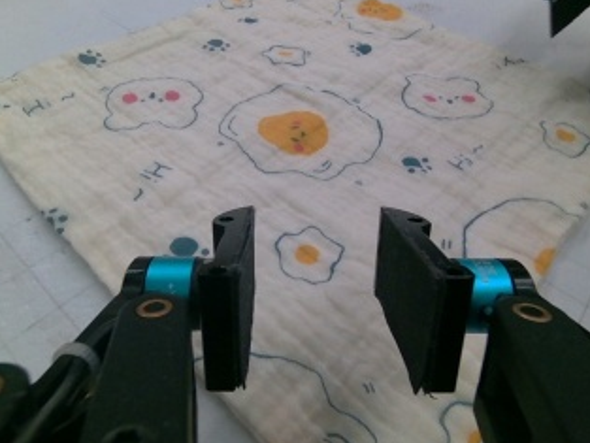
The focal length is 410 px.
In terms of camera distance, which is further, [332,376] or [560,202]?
[560,202]

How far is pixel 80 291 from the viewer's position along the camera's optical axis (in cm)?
14.8

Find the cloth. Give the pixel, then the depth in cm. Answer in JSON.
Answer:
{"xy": [293, 129], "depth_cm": 22.2}

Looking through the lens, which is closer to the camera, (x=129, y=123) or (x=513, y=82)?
(x=129, y=123)

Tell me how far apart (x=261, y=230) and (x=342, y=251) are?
0.035m

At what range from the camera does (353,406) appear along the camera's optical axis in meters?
0.131

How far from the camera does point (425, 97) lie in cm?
25.4

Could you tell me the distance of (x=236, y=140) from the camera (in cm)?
21.2

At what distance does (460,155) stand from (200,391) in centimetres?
17.3

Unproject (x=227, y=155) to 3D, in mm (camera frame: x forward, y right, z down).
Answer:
(204, -34, -33)

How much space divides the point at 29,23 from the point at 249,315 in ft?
0.988

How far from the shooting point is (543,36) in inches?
12.75

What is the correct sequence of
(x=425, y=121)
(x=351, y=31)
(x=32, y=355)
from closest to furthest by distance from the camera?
(x=32, y=355)
(x=425, y=121)
(x=351, y=31)

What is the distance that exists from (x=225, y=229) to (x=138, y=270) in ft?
0.070

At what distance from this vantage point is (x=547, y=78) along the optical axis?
0.282 meters

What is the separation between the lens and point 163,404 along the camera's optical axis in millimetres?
49

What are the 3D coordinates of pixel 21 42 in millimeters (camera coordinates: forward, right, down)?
(259, -180, -118)

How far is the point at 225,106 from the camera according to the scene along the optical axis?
230 millimetres
